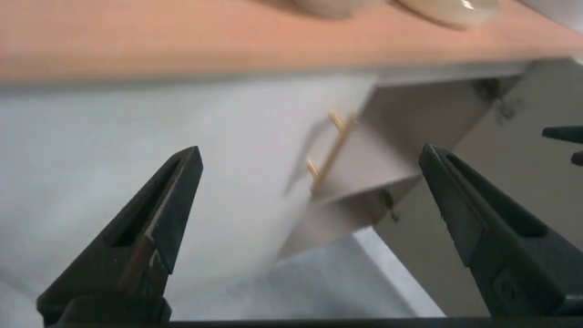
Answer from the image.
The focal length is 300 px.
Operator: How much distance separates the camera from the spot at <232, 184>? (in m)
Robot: The camera is 0.340 m from the spot at <232, 184>.
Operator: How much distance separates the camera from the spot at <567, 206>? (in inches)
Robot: Depth: 20.5 in.
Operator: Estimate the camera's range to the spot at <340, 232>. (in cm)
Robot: I'd estimate 89.7 cm.
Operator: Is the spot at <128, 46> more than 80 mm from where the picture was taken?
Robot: Yep.
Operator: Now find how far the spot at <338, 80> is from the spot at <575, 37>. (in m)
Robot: Best guess: 0.475 m.
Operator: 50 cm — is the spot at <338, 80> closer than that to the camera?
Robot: Yep.
